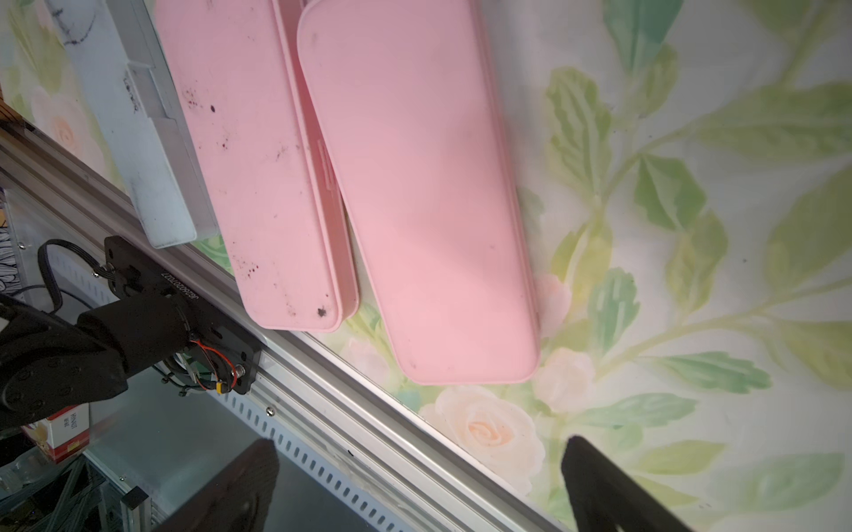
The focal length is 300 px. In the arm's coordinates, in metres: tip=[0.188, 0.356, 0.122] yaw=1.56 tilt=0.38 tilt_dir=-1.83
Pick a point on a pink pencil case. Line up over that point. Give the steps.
Pink pencil case: at (395, 58)
Going straight down, the gripper lands at: (473, 323)
Offset right in the image ≈ -0.043 m
Offset up in the image ≈ 0.119 m
Image right, in the arm's axes = (cos(yaw), sin(yaw)) = (cos(1.56), sin(1.56)) = (0.011, 1.000)
Image up, in the arm's axes = (-sin(yaw), cos(yaw)) = (-1.000, 0.011)
Move = offset right × image right + offset up × image up = -0.043 × (0.011, 1.000) + 0.119 × (-1.000, 0.011) = (-0.119, -0.042) m
Target = tip + move = (0.188, 0.356) + (-0.119, -0.042) = (0.069, 0.314) m
Distance to move = √((-0.119)² + (-0.042)²) = 0.126 m
Lined up to begin with (within 0.02 m)? 0.126 ≥ 0.02, so no
